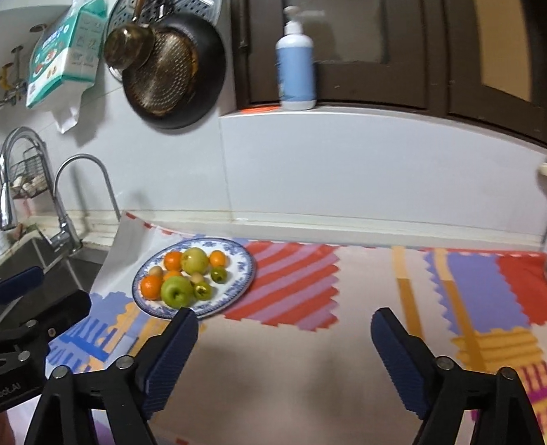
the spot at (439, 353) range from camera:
24.0 cm
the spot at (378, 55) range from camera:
36.3 cm
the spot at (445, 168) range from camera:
35.5 cm
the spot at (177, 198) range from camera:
51.7 cm
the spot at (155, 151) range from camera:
47.3 cm
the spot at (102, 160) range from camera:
51.8 cm
